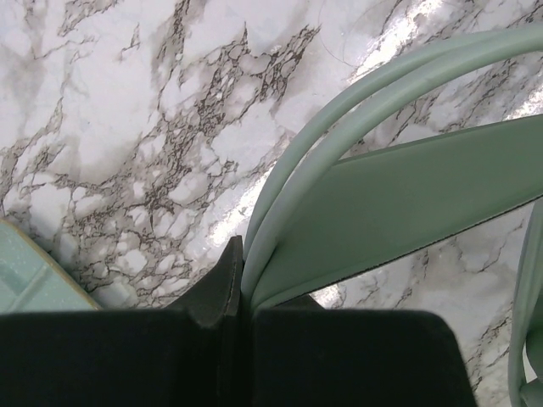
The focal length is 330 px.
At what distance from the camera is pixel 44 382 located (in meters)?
0.03

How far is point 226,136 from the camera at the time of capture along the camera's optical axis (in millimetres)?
278

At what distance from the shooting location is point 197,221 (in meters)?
0.30

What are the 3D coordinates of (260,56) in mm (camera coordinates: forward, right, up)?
(263, -11, 120)

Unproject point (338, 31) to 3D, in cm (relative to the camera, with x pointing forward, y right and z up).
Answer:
(25.1, 5.0, 13.4)

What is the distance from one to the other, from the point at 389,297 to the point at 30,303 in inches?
13.58

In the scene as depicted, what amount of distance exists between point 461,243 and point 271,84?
0.655 ft

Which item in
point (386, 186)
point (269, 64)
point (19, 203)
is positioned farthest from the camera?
point (19, 203)

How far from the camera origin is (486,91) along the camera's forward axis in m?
0.24

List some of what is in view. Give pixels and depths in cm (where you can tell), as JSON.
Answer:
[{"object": "flat headband", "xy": [399, 203], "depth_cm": 8.1}, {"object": "cable", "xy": [349, 131]}]

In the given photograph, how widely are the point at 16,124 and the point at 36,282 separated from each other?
0.499 feet

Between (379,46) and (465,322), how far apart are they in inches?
9.27

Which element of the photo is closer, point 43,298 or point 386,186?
point 386,186

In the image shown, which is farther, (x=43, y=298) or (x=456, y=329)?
(x=43, y=298)

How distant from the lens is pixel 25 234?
30.0cm

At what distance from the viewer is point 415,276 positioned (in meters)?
0.28

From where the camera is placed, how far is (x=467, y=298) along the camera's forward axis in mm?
274

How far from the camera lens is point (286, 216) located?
86mm
